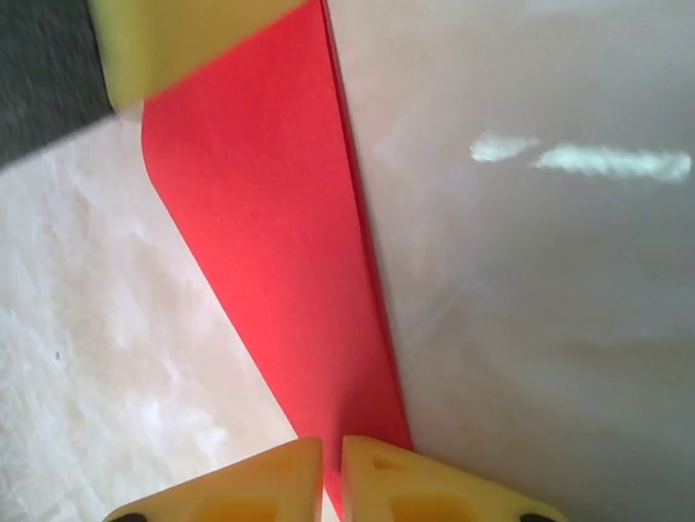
Work out how far the spot at pixel [182, 389] is from the camera's viewpoint. Answer in a sentence. Answer: The depth at the spot at pixel [182, 389] is 13.0 centimeters.
how far the spot at pixel [322, 48] from the spot at pixel [389, 87]
Answer in a sentence. Answer: The spot at pixel [322, 48] and the spot at pixel [389, 87] sit about 1.4 centimeters from each other.
hey which is further back, the spot at pixel [221, 91] or the spot at pixel [389, 87]
Answer in a sentence. Answer: Between the spot at pixel [221, 91] and the spot at pixel [389, 87], the more distant from the lens is the spot at pixel [221, 91].
Say the depth of the spot at pixel [194, 264]. Answer in a sentence. Answer: The distance from the camera to the spot at pixel [194, 264] is 11.6 centimeters.
